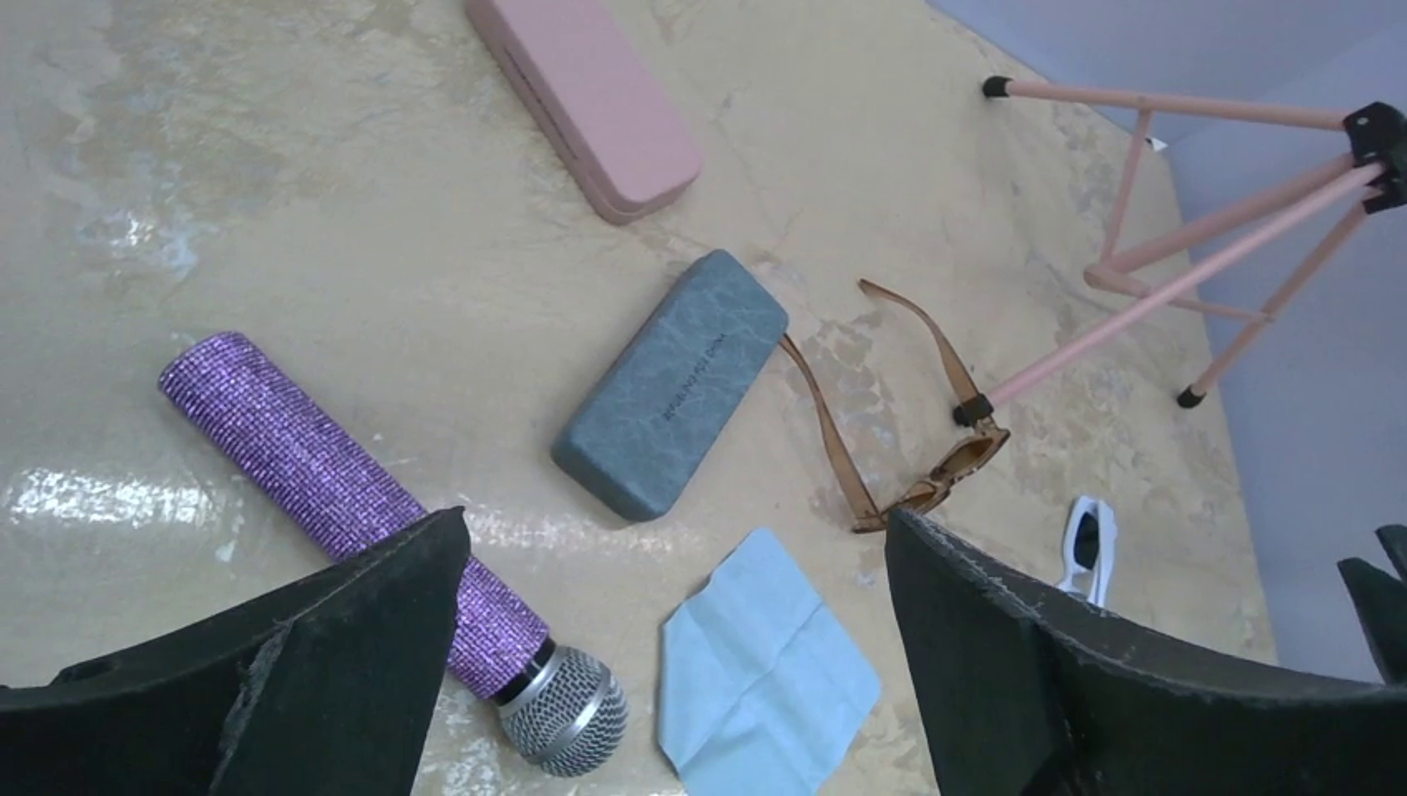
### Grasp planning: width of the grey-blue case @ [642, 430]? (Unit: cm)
6.7 cm

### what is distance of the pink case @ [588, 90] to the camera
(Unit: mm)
409 mm

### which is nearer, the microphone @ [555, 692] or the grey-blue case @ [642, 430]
The microphone

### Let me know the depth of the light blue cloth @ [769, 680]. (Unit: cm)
40.4 cm

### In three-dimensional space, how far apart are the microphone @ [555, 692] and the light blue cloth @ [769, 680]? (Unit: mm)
149 mm

